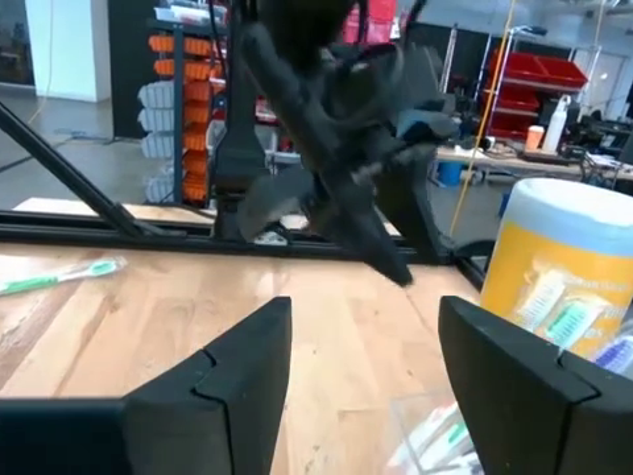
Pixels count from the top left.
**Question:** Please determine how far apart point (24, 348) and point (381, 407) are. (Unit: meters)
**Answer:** 0.337 meters

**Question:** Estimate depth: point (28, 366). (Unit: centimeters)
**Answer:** 37.9 centimeters

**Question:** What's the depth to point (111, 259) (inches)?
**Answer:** 22.4 inches

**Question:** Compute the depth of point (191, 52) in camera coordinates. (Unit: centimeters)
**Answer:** 228.6 centimeters

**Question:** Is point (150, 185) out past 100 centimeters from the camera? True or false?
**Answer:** true

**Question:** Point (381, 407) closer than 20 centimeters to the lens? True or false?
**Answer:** false

